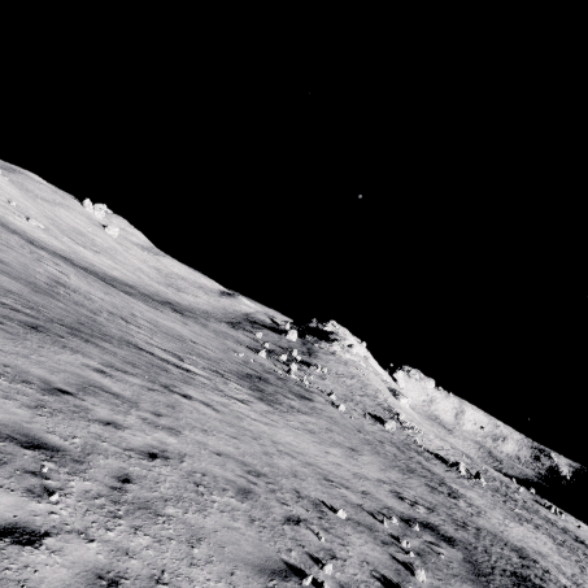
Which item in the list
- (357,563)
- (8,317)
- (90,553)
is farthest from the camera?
(8,317)

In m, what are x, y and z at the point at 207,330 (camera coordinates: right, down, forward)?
(-10.94, 4.78, 54.95)

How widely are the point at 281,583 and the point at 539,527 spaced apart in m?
47.1

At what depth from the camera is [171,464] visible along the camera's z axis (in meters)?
8.20

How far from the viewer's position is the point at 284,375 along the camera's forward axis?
50585 millimetres

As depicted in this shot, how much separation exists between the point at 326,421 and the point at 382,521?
17.9m

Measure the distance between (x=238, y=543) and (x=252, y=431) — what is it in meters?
8.30

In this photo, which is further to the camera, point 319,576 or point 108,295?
point 108,295

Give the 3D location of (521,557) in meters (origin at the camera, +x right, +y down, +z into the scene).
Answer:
(11.66, 13.51, 20.48)

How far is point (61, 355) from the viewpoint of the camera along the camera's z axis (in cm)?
1060

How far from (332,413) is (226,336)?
26.6 metres

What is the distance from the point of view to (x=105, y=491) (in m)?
5.97

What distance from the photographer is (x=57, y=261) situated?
29490 millimetres

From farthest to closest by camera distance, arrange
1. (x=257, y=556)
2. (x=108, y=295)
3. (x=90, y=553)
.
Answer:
(x=108, y=295) > (x=257, y=556) > (x=90, y=553)

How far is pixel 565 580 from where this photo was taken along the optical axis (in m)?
20.9

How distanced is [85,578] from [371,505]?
11977mm

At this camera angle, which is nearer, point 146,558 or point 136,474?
point 146,558

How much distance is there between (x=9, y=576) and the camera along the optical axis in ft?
12.5

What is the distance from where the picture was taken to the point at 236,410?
16.8 metres

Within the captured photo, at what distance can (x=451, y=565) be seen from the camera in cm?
1245

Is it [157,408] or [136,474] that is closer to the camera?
[136,474]

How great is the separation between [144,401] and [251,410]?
320 inches

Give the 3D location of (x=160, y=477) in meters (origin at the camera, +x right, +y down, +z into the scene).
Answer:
(-2.23, 3.13, 7.37)
